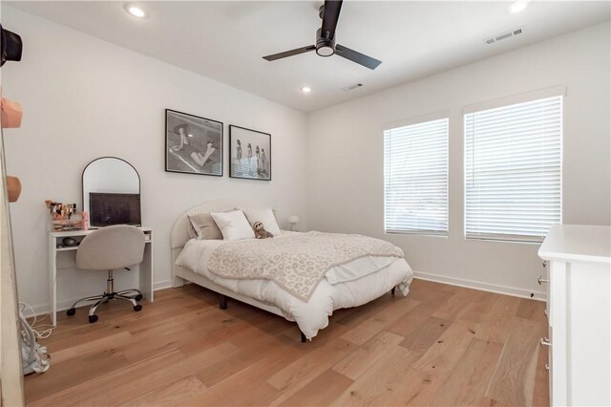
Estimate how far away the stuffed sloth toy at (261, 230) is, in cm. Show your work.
Endpoints: (256, 221), (271, 237)
True size ≈ 28.4 cm
Size in pixels = √((271 - 256)² + (237 - 221)²) = 22 px
Focal length ≈ 280 px
Depth = focal length × true size / size in pixels = 280 × 28.4 / 22 = 361.5 cm
